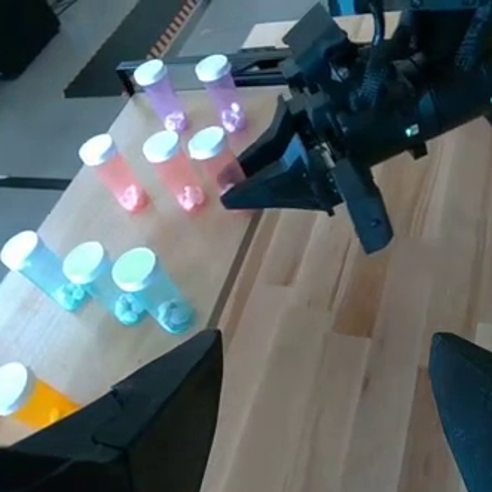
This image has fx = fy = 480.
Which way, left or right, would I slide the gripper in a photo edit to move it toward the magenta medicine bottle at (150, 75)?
left
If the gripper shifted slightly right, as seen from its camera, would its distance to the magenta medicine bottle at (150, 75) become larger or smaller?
larger
